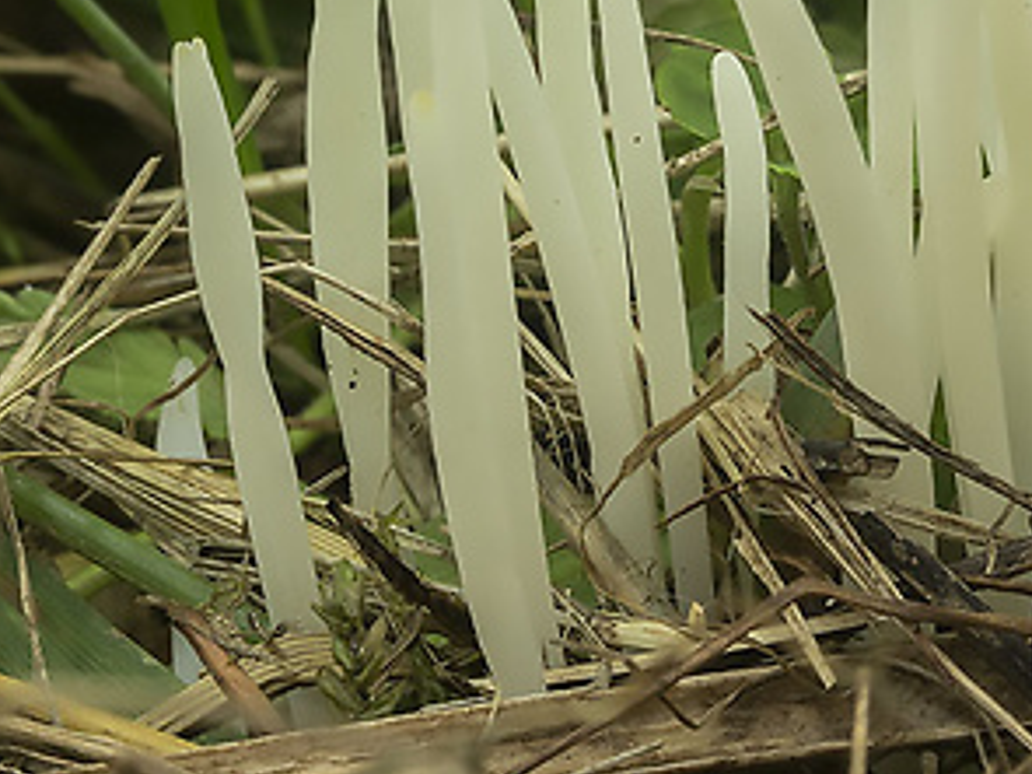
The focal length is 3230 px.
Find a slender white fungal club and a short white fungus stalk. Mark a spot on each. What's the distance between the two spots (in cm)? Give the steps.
Slender white fungal club: at (243, 341), depth: about 22.8 cm
Short white fungus stalk: at (470, 309), depth: about 21.9 cm
Difference in the image plane: about 1.6 cm
Depth difference = 22.8 - 21.9 = 0.9 cm
Straight-line distance = sqrt(difference in the image plane^2 + depth difference^2) = sqrt(1.6^2 + 0.9^2) = 1.8 cm
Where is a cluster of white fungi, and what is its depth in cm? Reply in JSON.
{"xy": [900, 218], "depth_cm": 23.0}
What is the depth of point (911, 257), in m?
0.231
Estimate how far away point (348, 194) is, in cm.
23.6
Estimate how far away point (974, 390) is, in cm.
23.0
